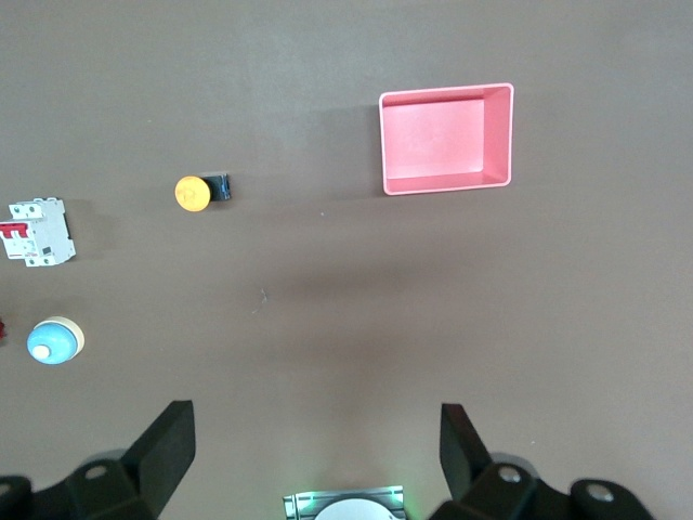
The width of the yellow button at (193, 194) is 1.5 in.
